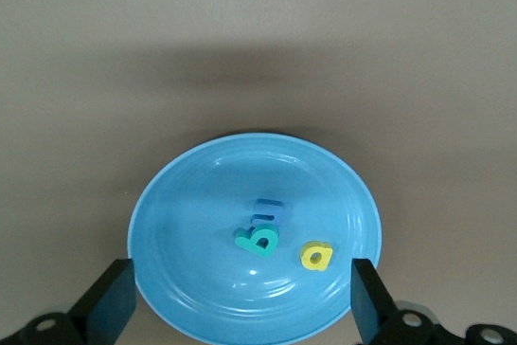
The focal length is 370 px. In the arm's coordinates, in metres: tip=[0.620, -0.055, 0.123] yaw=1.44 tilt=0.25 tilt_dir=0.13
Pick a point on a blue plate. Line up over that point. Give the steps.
Blue plate: at (231, 297)
Spot straight below the gripper: (242, 158)
Gap right in the picture ≈ -0.015 m
Gap up in the picture ≈ -0.131 m
Picture right, in the arm's axes = (cos(yaw), sin(yaw)) = (cos(1.44), sin(1.44)) = (0.130, 0.991)
Picture up, in the arm's axes = (-sin(yaw), cos(yaw)) = (-0.991, 0.130)
Move = gap right * picture right + gap up * picture up = -0.015 * (0.130, 0.991) + (-0.131) * (-0.991, 0.130) = (0.128, -0.032) m
New position = tip + move = (0.620, -0.055) + (0.128, -0.032) = (0.748, -0.087) m
Length of the move = sqrt(0.128^2 + (-0.032)^2) = 0.132 m
Already lined up (within 0.02 m)? 0.132 >= 0.02, so no
